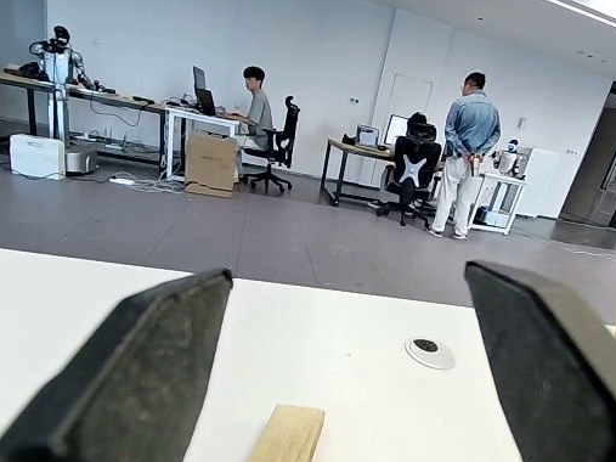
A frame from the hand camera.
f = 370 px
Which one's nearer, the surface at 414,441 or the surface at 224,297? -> Going with the surface at 224,297.
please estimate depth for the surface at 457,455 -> Maybe 28.2 cm.
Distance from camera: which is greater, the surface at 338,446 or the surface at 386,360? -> That's the surface at 386,360.
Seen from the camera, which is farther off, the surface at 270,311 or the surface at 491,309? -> The surface at 270,311, it's more distant.
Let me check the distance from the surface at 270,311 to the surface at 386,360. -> Just about 15.1 cm.
